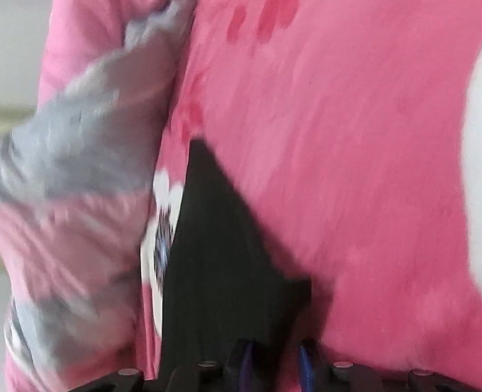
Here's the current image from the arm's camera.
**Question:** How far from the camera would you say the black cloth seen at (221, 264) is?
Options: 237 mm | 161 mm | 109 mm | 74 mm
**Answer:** 237 mm

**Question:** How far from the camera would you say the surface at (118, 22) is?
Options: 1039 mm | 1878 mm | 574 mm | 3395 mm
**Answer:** 574 mm

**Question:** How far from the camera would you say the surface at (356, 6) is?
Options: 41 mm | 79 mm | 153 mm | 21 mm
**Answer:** 153 mm

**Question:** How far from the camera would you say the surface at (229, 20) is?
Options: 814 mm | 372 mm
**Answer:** 372 mm

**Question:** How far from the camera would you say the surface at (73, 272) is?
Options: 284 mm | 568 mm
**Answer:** 568 mm

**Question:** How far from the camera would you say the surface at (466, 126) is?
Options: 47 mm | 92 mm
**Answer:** 92 mm

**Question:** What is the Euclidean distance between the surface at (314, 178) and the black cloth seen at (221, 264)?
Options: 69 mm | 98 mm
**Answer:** 98 mm

